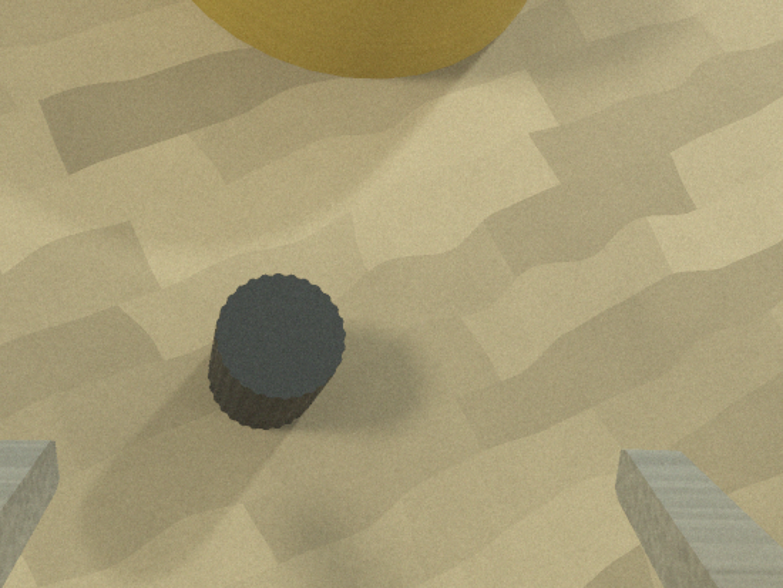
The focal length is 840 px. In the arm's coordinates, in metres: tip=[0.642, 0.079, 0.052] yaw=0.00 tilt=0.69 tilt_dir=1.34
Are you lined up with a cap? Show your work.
Cap: pixel (274, 350)
Going straight down, the gripper lands at: (276, 509)
Gap right in the image ≈ -0.004 m
Gap up in the image ≈ 0.022 m
Image right, in the arm's axes = (cos(yaw), sin(yaw)) = (cos(0.00), sin(0.00)) = (1.000, 0.000)
Image up, in the arm's axes = (-sin(yaw), cos(yaw)) = (0.000, 1.000)
Move = gap right × image right + gap up × image up = -0.004 × (1.000, 0.000) + 0.022 × (0.000, 1.000) = (-0.004, 0.022) m
New position = tip + move = (0.642, 0.079) + (-0.004, 0.022) = (0.638, 0.101) m
Distance to move = √((-0.004)² + 0.022²) = 0.022 m
Lined up (within 0.02 m)? 0.022 ≥ 0.02, so no
